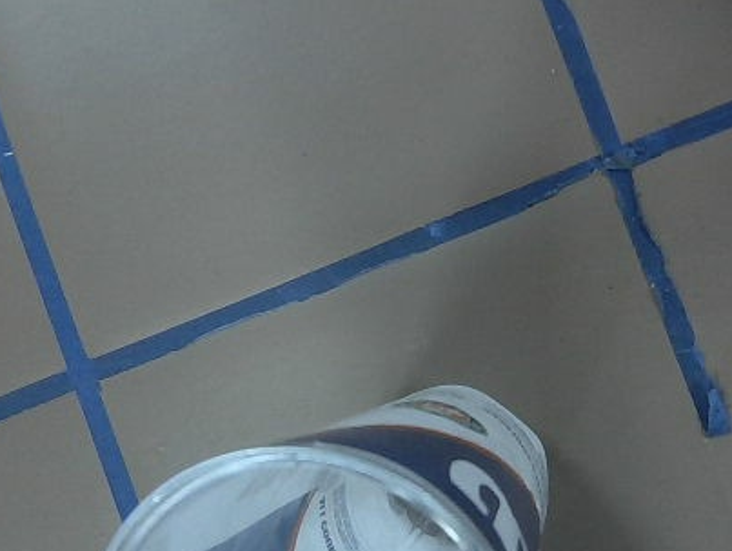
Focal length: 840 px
Input: Please tell me the depth of the point at x=4, y=424 as seen from the camera.
Output: 15.0 inches
Input: How far is it from the point at x=4, y=424 over to the point at x=613, y=393?
Output: 10.4 inches
Input: The point at x=633, y=359 closer than 33 inches to the lens? Write 1 for yes and 0 for no.
Output: 1
Input: please estimate depth for the point at x=82, y=275
Output: 14.9 inches
Input: Has the point at x=565, y=97 got more than 20 inches of space between it and the camera? Write 1 for yes and 0 for no.
Output: 0
Input: Find the depth of the point at x=97, y=280.
Output: 14.8 inches
Input: I'd like the distance from the camera to the point at x=618, y=402.
Output: 13.1 inches
